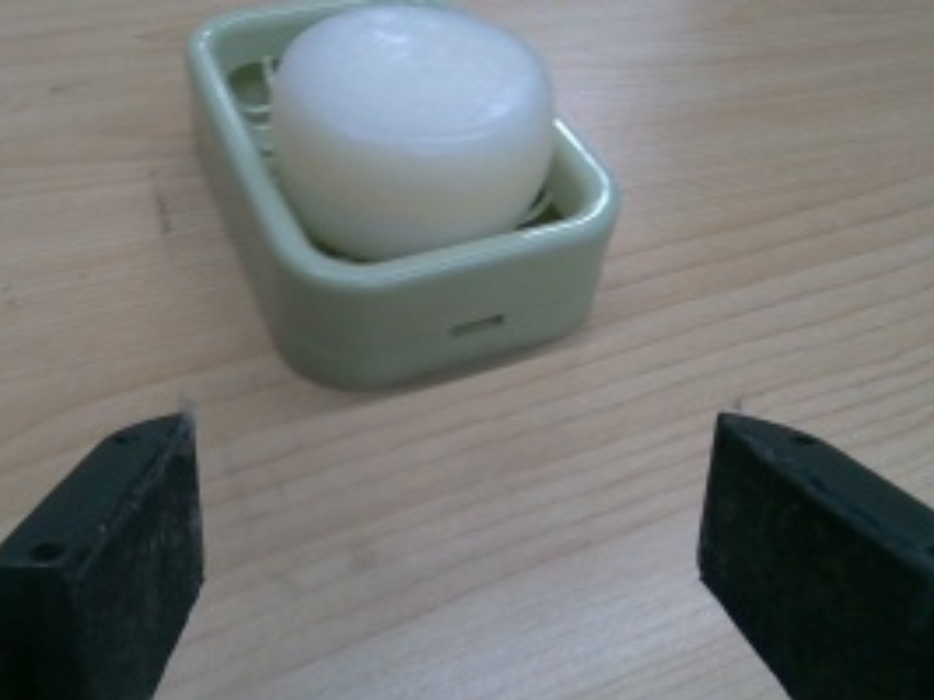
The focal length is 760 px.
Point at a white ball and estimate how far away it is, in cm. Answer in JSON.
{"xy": [414, 131], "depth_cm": 15.6}
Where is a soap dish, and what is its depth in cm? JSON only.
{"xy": [393, 323], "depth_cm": 16.4}
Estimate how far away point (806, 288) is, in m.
0.21
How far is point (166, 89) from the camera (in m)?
0.25
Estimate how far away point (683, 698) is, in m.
0.14
